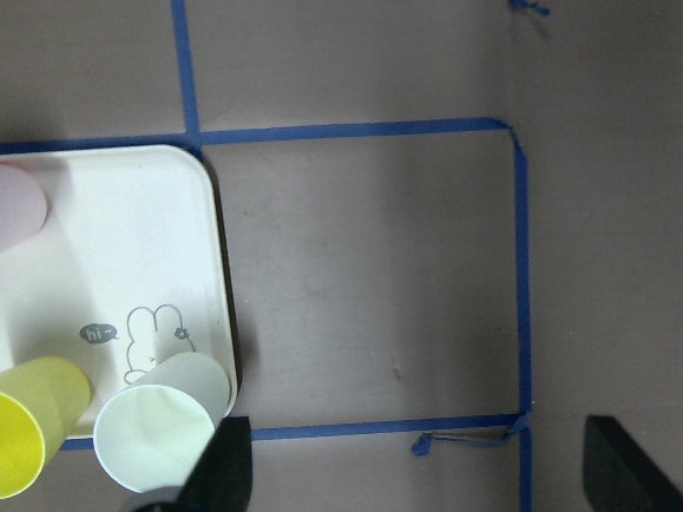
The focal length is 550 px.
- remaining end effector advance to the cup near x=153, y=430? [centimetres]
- approx. 23.6 cm
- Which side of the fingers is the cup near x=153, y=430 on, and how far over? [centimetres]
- left: 18.4 cm
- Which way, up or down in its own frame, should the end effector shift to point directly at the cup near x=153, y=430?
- down
